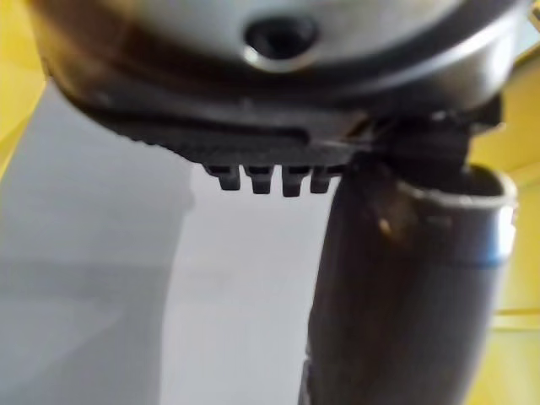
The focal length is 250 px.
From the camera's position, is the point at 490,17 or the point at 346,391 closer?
the point at 490,17

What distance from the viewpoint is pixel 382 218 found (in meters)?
0.045

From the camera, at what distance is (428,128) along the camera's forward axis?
0.042 meters

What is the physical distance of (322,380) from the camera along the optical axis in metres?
0.063

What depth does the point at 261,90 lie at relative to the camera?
4.1 centimetres

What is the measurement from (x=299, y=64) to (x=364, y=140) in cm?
1.7

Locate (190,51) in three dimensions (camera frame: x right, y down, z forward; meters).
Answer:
(-0.014, -0.025, 0.038)

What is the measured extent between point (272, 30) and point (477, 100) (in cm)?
3.5

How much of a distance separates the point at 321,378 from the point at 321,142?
57 millimetres

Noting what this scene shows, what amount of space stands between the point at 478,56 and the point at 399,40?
0.013 meters

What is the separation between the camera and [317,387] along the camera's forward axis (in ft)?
0.217

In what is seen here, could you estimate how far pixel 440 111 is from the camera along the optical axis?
0.041m

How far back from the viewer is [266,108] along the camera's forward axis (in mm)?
42

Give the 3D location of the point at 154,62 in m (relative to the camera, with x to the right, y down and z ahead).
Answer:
(-0.019, -0.023, 0.038)

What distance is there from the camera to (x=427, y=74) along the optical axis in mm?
38

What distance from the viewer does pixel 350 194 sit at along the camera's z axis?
5.0 cm

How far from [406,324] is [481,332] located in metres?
0.013

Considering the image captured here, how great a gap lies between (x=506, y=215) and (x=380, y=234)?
0.019 m

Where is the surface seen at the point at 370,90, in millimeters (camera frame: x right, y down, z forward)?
(14, -20, 40)
